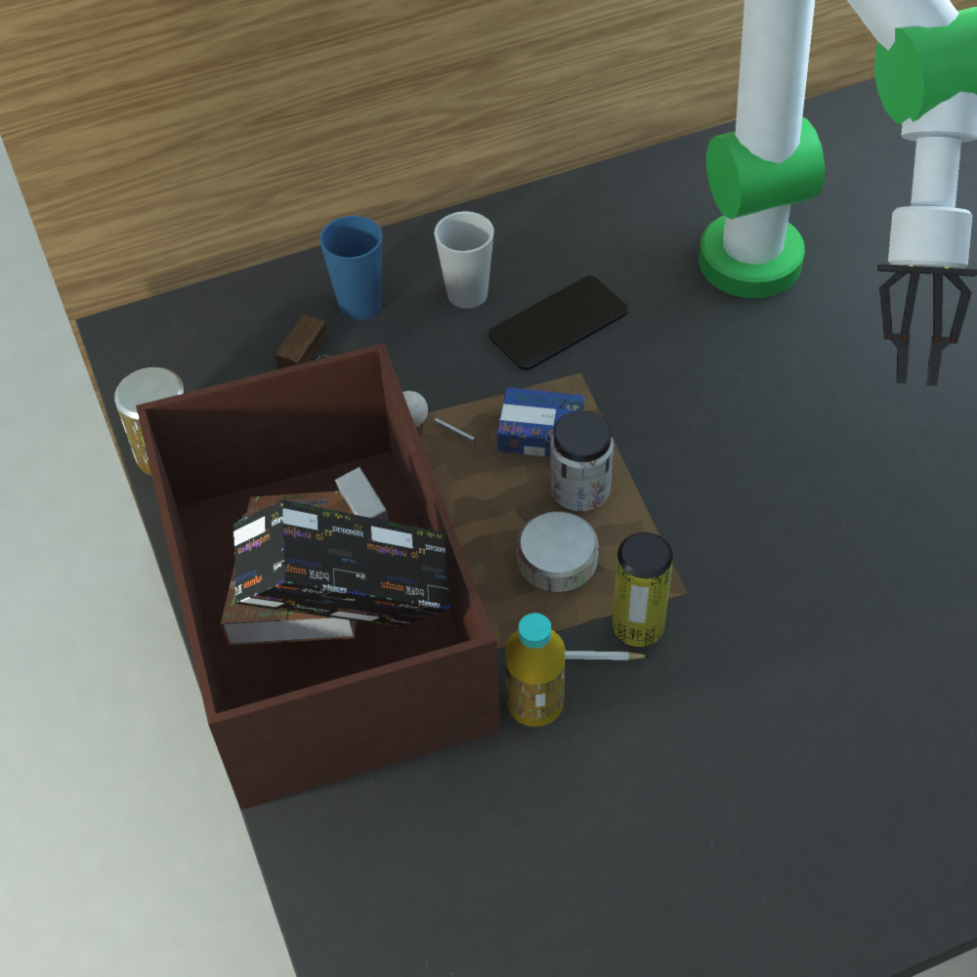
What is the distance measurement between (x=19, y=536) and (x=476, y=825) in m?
1.273

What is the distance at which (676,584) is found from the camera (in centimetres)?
153.8

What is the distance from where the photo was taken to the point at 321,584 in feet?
4.091

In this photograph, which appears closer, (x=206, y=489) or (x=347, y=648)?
(x=347, y=648)

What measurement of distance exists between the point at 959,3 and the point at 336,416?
1206 millimetres

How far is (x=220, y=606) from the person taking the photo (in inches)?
60.40

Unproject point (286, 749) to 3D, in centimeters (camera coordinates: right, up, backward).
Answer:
(-18.3, -23.8, -133.8)

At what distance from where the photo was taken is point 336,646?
4.924 feet

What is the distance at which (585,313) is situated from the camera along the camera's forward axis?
1.768 m

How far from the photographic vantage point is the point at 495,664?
133.7 centimetres

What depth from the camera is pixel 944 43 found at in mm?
1407

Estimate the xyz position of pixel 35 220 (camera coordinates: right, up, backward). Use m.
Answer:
(-0.555, 0.329, -1.802)

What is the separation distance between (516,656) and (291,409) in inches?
14.96

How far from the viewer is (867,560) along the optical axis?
1551 millimetres

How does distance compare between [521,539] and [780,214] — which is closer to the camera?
[521,539]

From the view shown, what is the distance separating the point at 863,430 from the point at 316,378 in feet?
2.025

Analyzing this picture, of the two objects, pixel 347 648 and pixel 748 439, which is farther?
pixel 748 439
